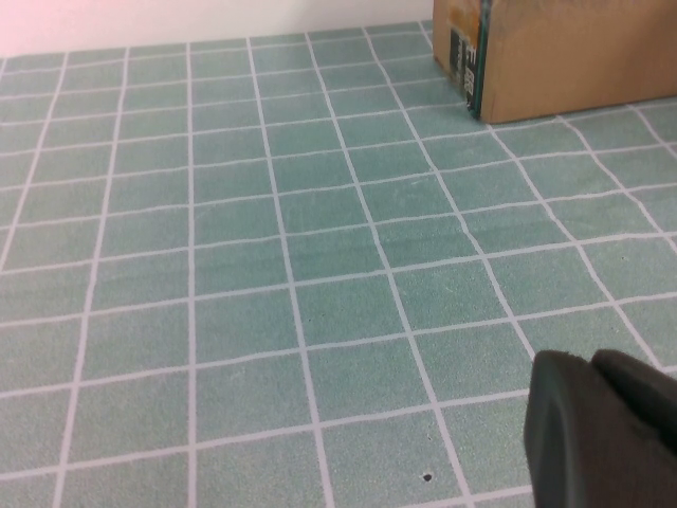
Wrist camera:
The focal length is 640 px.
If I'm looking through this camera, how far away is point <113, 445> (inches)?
Roughly 10.0 in.
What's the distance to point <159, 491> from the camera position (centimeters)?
About 23.9 cm from the camera.
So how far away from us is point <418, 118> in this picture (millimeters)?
Roughly 439 mm.
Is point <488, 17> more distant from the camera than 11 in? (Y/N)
Y
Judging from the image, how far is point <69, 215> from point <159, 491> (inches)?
7.7 in or so.
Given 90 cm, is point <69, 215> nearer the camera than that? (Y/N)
Y
